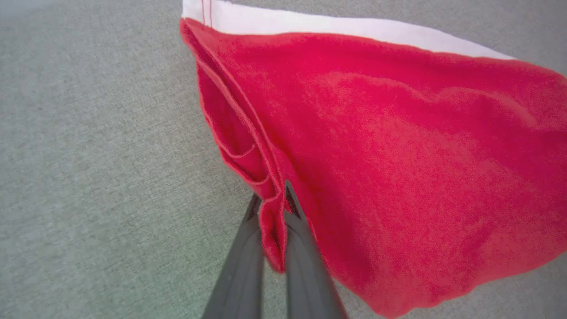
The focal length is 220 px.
What's the distance between pixel column 478, row 188 and the garment located at column 399, row 146, in centimetres? Round it. Use a full sentence.
=> As the crow flies, pixel column 478, row 188 to the garment located at column 399, row 146 is 6 centimetres.
Measured from the camera, is pixel column 260, row 46 farther than pixel column 114, row 182? (yes/no)
=> yes
Guess how far the garment located at column 399, row 146 is from the lens. Give it in centimetres. Round it. Use a full sentence.
=> Measured from the camera, the garment located at column 399, row 146 is 14 centimetres away.
Need depth of pixel column 417, row 191 from the camera. Give it in centimetres. Round it. Use a full sentence.
=> The distance between the lens and pixel column 417, row 191 is 13 centimetres.
